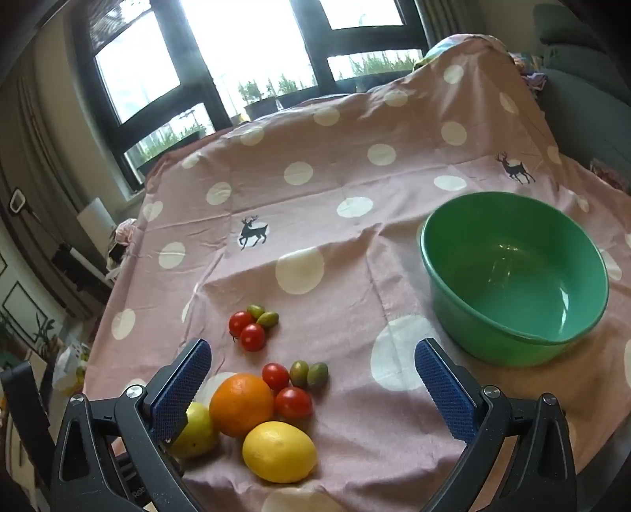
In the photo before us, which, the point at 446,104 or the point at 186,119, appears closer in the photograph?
the point at 446,104

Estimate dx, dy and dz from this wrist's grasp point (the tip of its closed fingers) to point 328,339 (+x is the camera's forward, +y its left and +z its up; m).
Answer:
(0.093, -0.012, -0.029)

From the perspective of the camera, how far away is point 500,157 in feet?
1.215

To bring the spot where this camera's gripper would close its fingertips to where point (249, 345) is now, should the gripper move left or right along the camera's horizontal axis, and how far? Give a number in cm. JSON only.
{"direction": "left", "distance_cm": 6.7}

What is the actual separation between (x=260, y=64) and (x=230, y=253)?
1157 mm

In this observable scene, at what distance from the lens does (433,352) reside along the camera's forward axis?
8.9cm

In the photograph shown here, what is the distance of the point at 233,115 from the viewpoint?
3.543 ft

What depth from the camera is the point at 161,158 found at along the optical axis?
571 mm

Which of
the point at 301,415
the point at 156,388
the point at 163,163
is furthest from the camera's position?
the point at 163,163

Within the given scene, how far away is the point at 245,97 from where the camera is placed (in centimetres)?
102.9

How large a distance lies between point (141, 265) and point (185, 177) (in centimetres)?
26.1

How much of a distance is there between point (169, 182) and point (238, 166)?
0.202 metres

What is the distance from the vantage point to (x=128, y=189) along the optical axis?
42.16 inches

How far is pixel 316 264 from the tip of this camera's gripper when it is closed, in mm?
161

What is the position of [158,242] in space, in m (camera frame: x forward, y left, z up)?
(0.459, 0.346, 0.059)

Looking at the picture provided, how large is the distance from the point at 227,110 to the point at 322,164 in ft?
3.131

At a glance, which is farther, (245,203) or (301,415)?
(245,203)

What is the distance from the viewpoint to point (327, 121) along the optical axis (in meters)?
0.525

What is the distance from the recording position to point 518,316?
0.174 metres

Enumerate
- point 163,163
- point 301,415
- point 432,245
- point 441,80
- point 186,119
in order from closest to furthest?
point 301,415 → point 432,245 → point 441,80 → point 163,163 → point 186,119

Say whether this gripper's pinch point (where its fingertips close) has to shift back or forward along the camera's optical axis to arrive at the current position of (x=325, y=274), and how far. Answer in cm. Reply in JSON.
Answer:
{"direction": "forward", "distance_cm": 14.6}

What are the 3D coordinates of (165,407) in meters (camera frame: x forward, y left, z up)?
(0.063, 0.051, -0.048)

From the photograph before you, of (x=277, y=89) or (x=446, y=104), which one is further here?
(x=277, y=89)

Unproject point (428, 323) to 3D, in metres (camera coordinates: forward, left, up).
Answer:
(0.207, -0.108, -0.051)

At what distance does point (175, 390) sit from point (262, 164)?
1.791 feet

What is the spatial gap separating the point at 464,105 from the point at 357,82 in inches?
35.39

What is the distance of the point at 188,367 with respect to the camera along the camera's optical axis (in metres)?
0.084
